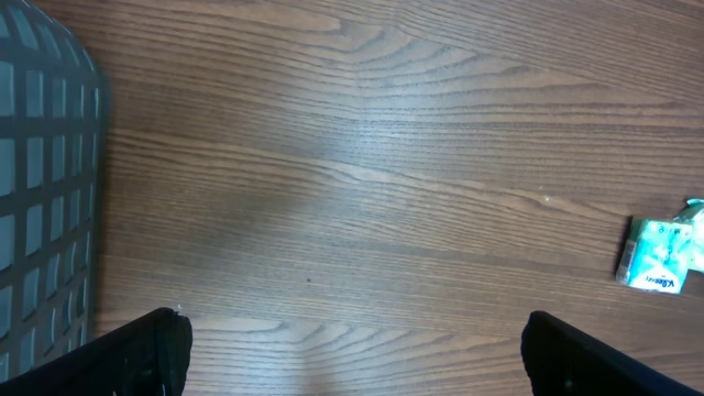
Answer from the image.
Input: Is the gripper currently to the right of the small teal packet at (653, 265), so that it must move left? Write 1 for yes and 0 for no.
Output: 0
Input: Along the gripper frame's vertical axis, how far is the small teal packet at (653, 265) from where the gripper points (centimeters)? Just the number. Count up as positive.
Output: -15.5
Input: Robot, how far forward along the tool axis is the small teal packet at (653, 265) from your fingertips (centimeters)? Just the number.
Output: 23.4
